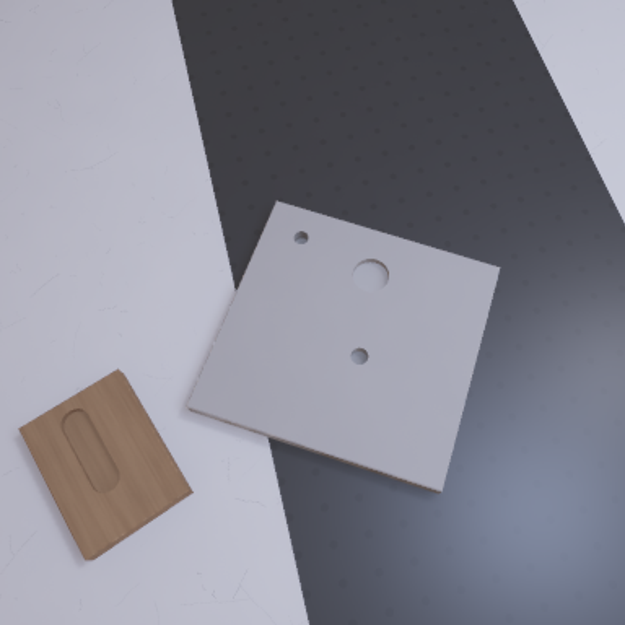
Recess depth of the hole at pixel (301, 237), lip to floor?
7 millimetres.
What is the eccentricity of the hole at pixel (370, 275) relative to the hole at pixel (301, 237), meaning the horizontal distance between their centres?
39 millimetres.
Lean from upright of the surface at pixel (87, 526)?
90 deg.
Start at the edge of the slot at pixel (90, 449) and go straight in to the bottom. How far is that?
3 millimetres.
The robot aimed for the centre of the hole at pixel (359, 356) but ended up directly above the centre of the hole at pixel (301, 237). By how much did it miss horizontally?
66 millimetres.
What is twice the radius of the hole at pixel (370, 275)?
17 millimetres.
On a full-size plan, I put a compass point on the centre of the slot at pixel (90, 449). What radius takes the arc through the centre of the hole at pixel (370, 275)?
144 millimetres.
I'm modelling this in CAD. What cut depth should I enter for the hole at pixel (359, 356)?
5 millimetres.
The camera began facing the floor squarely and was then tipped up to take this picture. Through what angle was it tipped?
22 deg.
